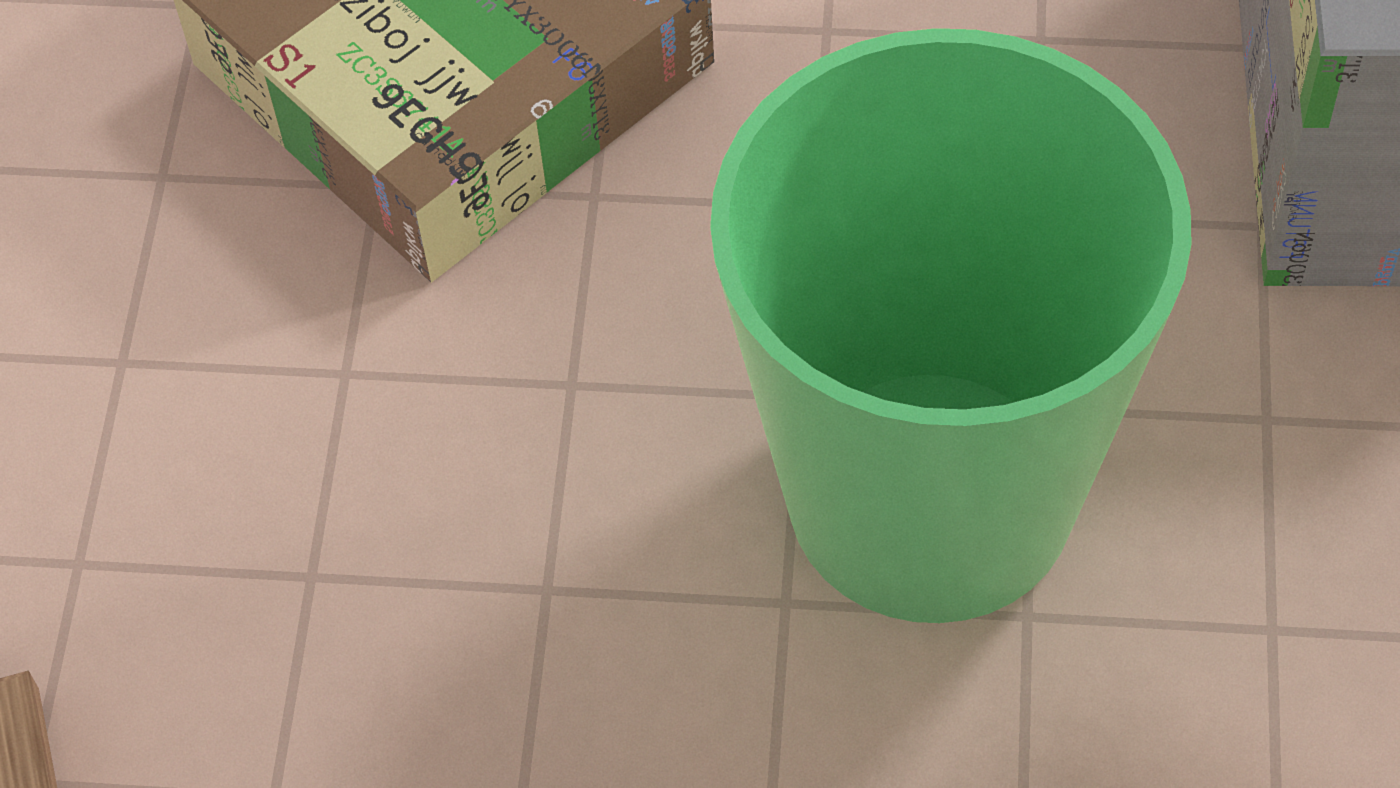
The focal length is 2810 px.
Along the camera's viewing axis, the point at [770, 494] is 21.6 inches out.
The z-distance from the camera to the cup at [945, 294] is 21.1 inches.
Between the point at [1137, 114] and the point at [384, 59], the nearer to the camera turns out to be the point at [1137, 114].
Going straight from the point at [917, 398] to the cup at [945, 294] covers 1.0 inches.
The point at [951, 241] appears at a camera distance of 20.7 inches.
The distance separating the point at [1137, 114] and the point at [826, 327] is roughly 3.3 inches.
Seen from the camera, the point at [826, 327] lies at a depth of 21.0 inches.
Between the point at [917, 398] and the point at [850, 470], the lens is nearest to the point at [850, 470].
